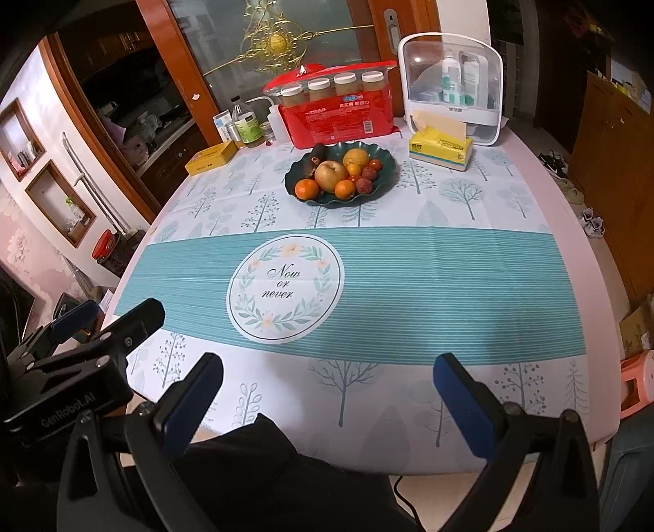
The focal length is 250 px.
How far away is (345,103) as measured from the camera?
1.653 feet

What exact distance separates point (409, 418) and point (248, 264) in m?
0.361

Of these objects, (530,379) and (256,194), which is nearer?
(530,379)

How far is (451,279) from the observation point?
0.332 m

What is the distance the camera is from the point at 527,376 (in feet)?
0.748

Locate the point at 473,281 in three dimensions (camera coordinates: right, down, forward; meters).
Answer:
(0.214, 0.000, 0.321)

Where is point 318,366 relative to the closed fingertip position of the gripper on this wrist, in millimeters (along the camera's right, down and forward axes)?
(-13, 74, 183)

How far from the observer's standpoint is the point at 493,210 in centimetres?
37.9

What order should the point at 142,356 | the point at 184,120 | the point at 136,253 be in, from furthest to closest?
the point at 184,120 > the point at 136,253 > the point at 142,356

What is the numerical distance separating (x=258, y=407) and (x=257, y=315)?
5.61 inches

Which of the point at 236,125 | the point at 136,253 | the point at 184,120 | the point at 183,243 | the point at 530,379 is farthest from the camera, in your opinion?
the point at 184,120

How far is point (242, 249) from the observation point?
0.467 metres

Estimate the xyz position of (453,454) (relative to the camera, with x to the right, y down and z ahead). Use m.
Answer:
(0.145, 0.200, 0.211)

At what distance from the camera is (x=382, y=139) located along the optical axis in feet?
1.917

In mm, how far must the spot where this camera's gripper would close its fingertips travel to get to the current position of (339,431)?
195

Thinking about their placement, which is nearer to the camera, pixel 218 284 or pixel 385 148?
pixel 218 284

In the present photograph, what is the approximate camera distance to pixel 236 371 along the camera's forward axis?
332 millimetres

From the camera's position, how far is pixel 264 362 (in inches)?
13.04

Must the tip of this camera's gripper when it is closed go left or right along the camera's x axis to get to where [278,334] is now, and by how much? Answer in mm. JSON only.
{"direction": "left", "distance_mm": 72}

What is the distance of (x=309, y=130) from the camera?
0.576 m

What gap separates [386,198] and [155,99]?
255.5cm

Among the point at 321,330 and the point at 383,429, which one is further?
the point at 321,330

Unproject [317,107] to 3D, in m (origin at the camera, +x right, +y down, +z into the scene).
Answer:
(-0.026, -0.431, 0.512)

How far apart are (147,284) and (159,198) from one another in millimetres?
1203

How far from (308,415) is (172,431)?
0.808ft

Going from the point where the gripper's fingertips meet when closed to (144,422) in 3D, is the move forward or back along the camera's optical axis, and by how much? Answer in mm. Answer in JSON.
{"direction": "back", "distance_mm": 70}

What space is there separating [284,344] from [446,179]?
1.448 feet
